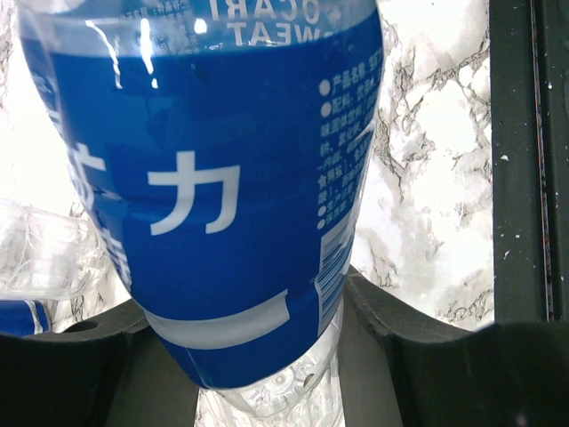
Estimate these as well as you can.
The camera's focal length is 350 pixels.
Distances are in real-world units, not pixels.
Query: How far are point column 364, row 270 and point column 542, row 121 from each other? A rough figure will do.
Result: ~0.17 m.
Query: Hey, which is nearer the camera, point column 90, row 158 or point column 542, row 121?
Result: Point column 90, row 158.
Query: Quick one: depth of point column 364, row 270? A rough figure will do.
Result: ~0.24 m.
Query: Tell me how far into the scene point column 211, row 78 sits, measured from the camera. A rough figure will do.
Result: ~0.04 m.
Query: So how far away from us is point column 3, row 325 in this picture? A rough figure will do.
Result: ~0.24 m.
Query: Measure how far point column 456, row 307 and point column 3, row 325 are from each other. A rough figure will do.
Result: ~0.31 m.
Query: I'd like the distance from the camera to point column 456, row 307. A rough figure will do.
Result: ~0.23 m.
